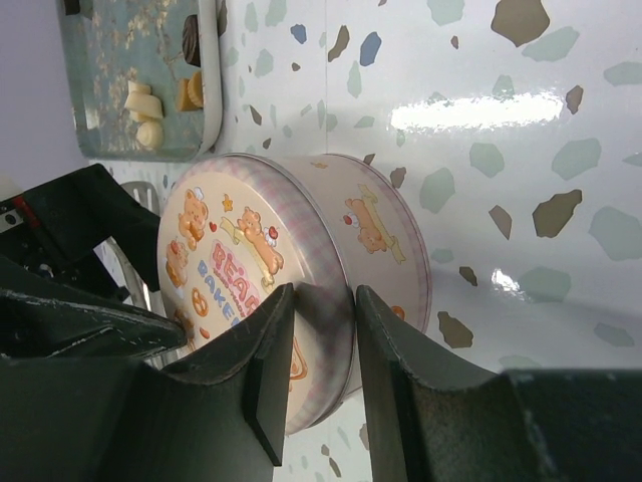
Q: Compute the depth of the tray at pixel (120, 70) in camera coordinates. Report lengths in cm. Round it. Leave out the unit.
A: 44
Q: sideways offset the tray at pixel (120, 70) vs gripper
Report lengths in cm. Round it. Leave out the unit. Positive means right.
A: -23
